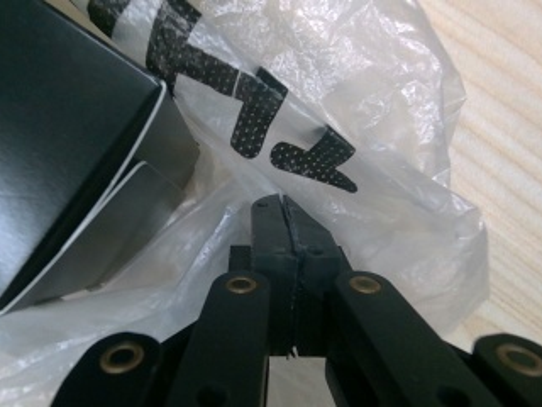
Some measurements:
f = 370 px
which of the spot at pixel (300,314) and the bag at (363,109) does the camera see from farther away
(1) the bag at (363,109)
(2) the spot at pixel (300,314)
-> (1) the bag at (363,109)
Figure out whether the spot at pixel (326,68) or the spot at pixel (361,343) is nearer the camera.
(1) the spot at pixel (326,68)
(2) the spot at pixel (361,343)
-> (2) the spot at pixel (361,343)
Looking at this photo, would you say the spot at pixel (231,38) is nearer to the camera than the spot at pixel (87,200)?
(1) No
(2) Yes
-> (1) No
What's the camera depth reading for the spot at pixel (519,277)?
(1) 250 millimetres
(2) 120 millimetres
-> (2) 120 millimetres
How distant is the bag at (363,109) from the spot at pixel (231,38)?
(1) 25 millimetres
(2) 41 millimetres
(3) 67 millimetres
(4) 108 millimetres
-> (2) 41 millimetres
